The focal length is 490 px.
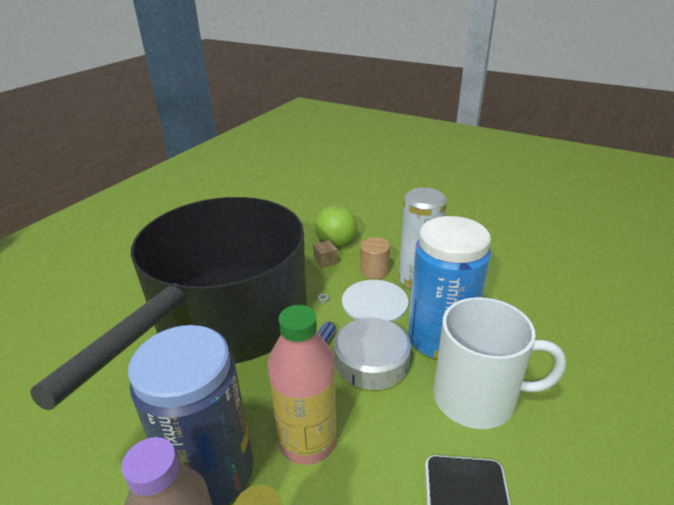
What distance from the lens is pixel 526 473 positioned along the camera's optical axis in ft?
1.474

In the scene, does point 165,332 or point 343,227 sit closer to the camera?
point 165,332

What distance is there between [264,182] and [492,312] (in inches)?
22.90

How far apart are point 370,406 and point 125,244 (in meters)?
0.491

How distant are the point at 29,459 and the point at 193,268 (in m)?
0.298

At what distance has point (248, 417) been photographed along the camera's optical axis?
0.505 m

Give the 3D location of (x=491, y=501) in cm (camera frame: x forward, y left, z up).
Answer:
(42.0, -13.2, -21.3)

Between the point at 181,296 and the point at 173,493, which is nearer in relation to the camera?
the point at 173,493

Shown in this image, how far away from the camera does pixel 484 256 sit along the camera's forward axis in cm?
50.1

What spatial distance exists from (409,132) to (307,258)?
566mm

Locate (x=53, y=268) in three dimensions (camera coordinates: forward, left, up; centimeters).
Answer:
(73.2, 42.2, -2.3)

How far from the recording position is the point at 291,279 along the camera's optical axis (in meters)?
0.557

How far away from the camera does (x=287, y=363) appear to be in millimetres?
397

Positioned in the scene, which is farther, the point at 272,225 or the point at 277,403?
the point at 272,225

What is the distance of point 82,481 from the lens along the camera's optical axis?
0.450 meters

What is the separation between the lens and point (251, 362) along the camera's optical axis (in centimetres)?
56.8

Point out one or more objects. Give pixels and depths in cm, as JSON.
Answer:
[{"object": "can", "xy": [371, 353], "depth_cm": 52.8}, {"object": "block", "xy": [325, 253], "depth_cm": 70.8}, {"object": "jar", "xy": [195, 406], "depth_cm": 35.3}, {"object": "pot", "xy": [203, 259], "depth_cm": 69.7}]

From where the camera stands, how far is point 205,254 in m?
0.695
